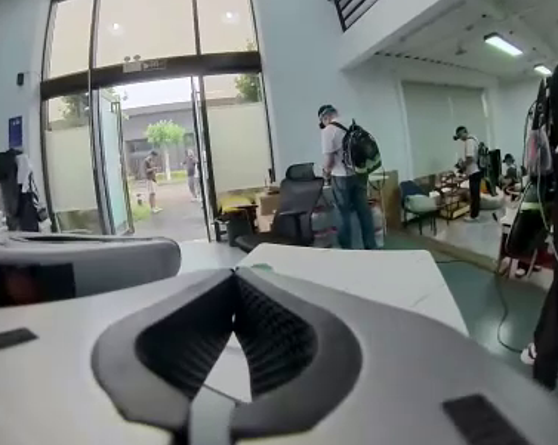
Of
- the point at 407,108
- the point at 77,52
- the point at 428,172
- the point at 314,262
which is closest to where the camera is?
the point at 314,262

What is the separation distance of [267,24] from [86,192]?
3.670m

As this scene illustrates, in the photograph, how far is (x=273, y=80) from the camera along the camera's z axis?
103.46 inches

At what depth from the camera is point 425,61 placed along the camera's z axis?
10.580ft

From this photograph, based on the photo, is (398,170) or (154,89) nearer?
(154,89)

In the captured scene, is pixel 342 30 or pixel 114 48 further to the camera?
pixel 342 30

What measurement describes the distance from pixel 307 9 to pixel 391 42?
58.20 inches

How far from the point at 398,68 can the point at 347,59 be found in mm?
1279

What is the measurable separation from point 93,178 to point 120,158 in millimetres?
641

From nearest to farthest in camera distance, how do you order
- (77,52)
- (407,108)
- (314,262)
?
(314,262) → (77,52) → (407,108)

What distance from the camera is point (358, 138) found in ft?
6.384

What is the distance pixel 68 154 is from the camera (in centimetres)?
227.2

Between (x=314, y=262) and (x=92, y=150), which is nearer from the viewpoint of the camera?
(x=314, y=262)

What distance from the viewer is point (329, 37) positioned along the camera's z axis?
8.635 feet

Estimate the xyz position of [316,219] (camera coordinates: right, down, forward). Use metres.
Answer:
(0.430, -0.028, 2.663)

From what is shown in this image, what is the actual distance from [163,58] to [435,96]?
487.5 cm

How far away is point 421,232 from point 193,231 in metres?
3.421

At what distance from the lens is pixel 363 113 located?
3.082 m

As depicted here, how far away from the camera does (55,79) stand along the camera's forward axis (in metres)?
1.800

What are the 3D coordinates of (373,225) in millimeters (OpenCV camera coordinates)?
(1004, 58, 2396)

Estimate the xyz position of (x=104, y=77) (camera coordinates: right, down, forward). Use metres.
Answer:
(-2.428, -1.913, 2.062)

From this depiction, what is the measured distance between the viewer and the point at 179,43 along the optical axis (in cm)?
226.8

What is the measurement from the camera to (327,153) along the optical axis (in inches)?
86.59
